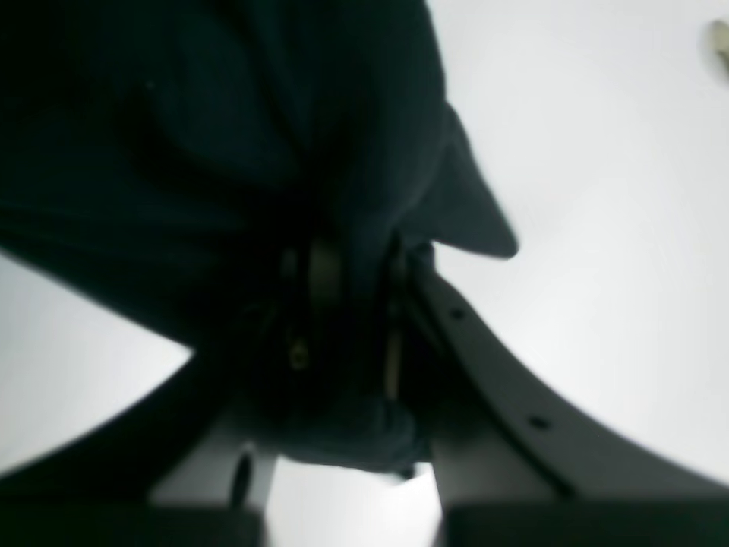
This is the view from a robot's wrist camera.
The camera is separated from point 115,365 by 24.3 cm.
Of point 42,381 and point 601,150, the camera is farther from point 601,150.
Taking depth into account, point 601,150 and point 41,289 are 40.6 cm apart.
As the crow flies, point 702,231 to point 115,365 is 46.5 cm.
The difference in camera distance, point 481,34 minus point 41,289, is 8.0 cm.
